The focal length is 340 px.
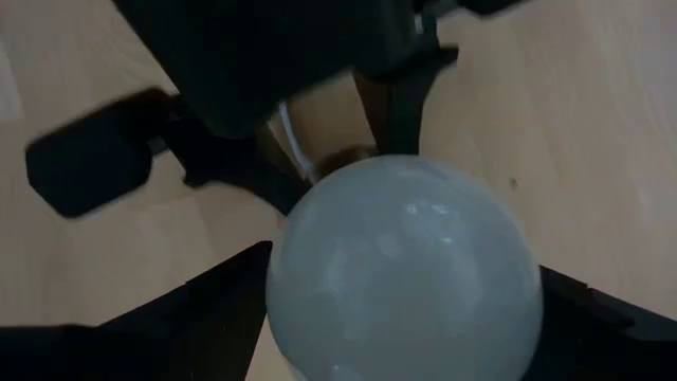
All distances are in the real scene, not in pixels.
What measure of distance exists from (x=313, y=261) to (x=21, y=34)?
25.5 cm

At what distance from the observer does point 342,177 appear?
7.9 cm

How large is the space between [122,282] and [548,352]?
0.223 meters

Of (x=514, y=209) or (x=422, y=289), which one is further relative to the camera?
(x=514, y=209)

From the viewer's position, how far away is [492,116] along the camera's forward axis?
0.667 ft

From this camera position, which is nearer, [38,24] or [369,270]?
[369,270]

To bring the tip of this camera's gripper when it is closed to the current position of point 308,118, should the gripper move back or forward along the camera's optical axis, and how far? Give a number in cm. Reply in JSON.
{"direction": "forward", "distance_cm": 10.1}

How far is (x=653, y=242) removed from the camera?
0.196m

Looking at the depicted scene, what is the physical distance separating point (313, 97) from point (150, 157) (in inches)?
4.63

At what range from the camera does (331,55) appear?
0.064 metres

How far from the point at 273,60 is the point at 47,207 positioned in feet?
0.734

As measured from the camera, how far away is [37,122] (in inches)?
8.16

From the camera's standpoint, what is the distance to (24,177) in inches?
8.16

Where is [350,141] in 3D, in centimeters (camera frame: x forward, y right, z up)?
(21.0, 0.7, 3.1)

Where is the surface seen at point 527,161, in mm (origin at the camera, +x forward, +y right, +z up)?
(201, 110, 18)

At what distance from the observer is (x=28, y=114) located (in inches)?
8.16

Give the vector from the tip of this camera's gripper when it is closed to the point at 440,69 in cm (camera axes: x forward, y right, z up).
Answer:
(1.4, 2.6, 6.3)

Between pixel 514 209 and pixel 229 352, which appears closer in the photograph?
pixel 229 352

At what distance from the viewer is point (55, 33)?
0.679 ft

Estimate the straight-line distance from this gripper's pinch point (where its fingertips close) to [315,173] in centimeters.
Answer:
10.6

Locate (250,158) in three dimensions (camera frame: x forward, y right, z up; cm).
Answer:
(12.2, -3.2, 1.2)

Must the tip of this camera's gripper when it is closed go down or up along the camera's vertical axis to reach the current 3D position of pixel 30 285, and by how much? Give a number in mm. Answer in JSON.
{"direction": "down", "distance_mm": 38}

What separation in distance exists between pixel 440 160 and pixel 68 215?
17.6 centimetres

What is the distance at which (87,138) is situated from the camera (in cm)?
10.5

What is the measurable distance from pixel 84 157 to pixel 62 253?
0.143 meters
